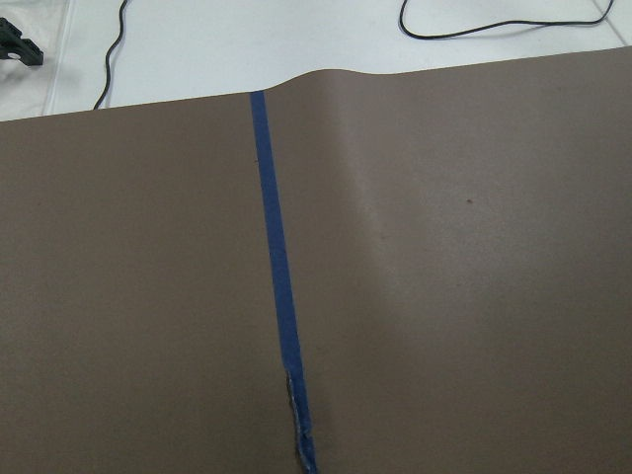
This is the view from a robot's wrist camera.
Judging by eye, the spot at pixel (x=70, y=249) is 10.8 inches from the camera.
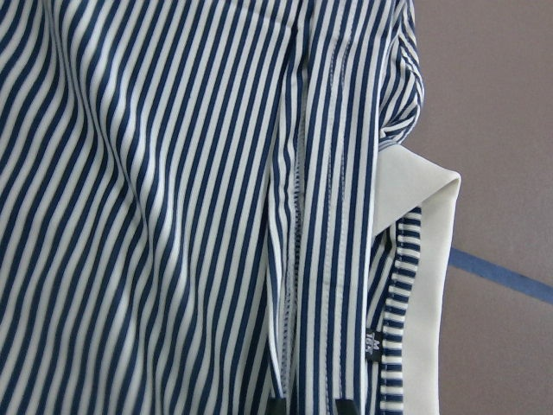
Judging by eye, the spot at pixel (x=74, y=343) is 6.1 inches from the camera.
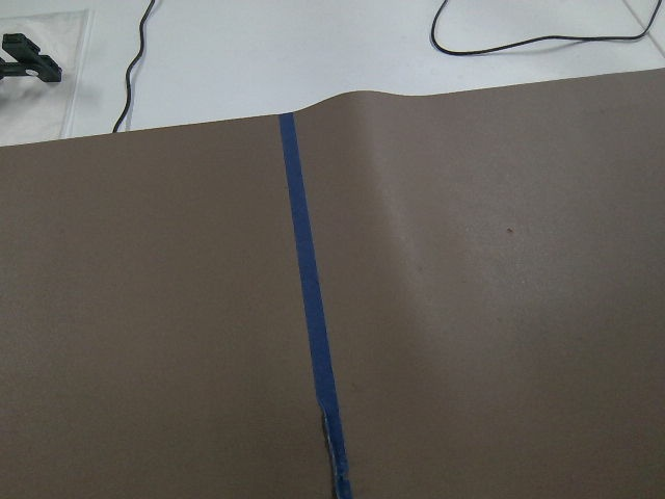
Judging by eye, the spot at pixel (x=411, y=430) is 9.2 inches from the camera.
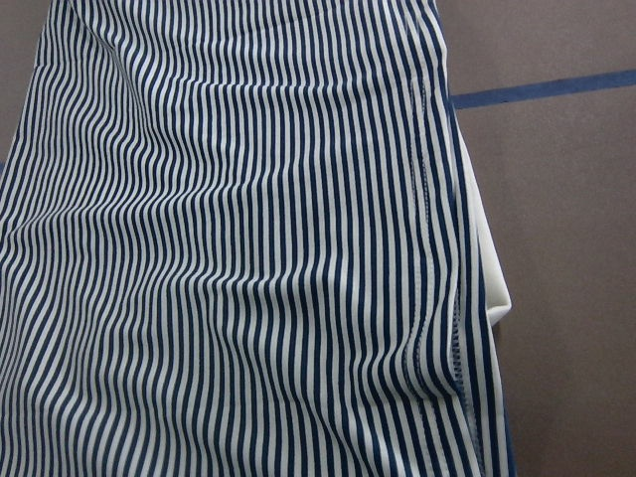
Judging by eye, the spot at pixel (x=319, y=55) is 11.9 inches from the camera.
